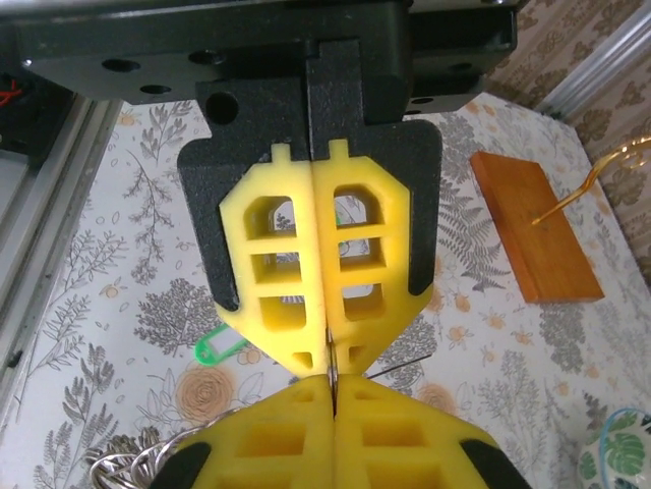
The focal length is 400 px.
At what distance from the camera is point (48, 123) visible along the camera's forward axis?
32.9 centimetres

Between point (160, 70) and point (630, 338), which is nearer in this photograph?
point (160, 70)

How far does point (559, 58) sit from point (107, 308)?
802mm

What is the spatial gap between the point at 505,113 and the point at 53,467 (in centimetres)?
71.0

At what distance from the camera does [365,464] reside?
0.188ft

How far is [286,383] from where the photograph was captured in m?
0.31

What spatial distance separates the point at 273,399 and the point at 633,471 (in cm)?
45.6

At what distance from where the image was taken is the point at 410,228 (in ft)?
0.29

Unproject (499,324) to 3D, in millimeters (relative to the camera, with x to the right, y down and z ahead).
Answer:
(182, 85, 420)

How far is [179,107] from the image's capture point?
0.40m

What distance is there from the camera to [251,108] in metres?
0.08

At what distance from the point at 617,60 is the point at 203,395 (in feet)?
2.69

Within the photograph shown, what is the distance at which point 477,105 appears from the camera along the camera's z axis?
2.073ft

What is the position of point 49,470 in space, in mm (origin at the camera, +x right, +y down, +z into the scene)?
(-163, 132, 230)

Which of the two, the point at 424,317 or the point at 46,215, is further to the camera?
the point at 424,317

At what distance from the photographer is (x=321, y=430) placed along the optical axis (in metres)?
0.07

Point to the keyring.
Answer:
(332, 365)

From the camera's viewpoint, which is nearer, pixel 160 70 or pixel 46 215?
pixel 160 70
